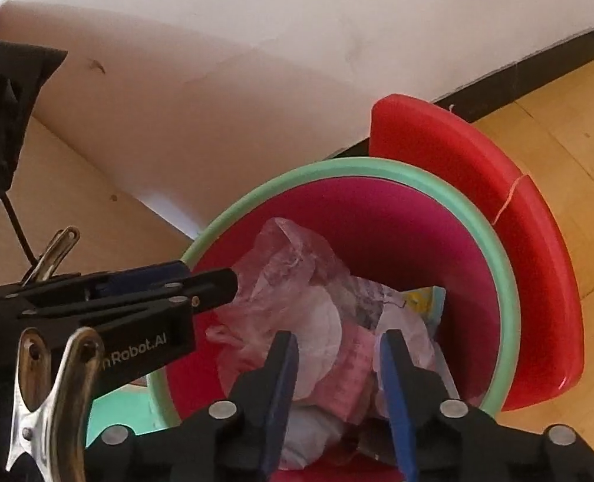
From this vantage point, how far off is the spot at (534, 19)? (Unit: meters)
0.575 m.

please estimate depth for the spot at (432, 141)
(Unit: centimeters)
Its depth is about 27.2 cm.

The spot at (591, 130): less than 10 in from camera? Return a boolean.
False

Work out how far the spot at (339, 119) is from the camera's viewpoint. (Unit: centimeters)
About 67.8 cm from the camera.

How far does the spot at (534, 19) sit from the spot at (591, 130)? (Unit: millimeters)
Just about 324 mm.

